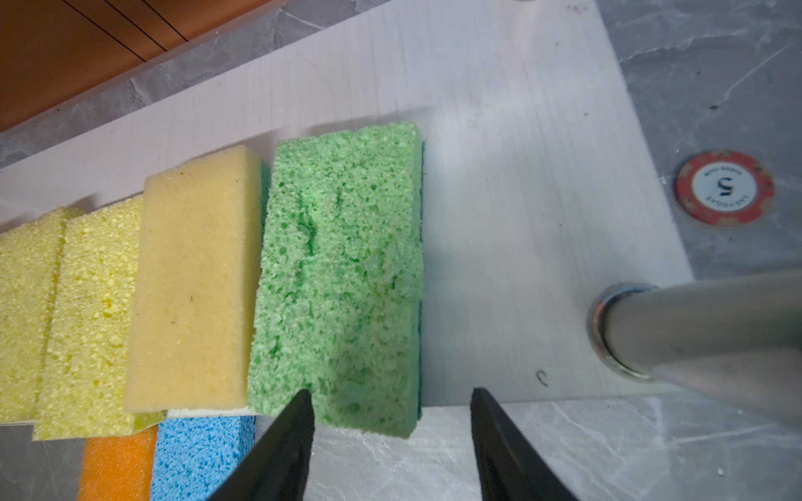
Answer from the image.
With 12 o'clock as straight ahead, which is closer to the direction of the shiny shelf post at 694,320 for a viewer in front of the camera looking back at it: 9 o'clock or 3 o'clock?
9 o'clock

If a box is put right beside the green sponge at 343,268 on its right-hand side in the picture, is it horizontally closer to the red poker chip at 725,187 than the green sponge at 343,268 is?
yes

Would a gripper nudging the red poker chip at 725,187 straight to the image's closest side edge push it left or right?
right

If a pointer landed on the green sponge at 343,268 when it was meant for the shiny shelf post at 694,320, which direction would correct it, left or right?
right

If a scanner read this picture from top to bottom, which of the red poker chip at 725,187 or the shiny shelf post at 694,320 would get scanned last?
the shiny shelf post

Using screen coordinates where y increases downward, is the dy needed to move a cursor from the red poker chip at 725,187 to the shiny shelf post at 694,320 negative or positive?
positive

